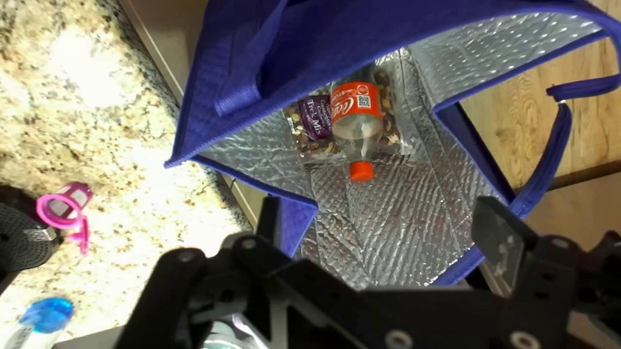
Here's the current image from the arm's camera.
Operator: Let me know the depth of the trek mix packet located at [315, 118].
Robot: Roughly 57.4 cm.
Operator: Quick one: pixel [240, 140] or the coca cola bottle located at [358, 111], which is farther out from the camera?
Robot: The coca cola bottle located at [358, 111].
Operator: Say which is more distant from the camera: pixel [570, 76] or the blue bag located at [388, 218].
Robot: Pixel [570, 76].
Operator: How far are the trek mix packet located at [315, 118] and the coca cola bottle located at [358, 111] from each other?
Robot: Roughly 11.0 cm.
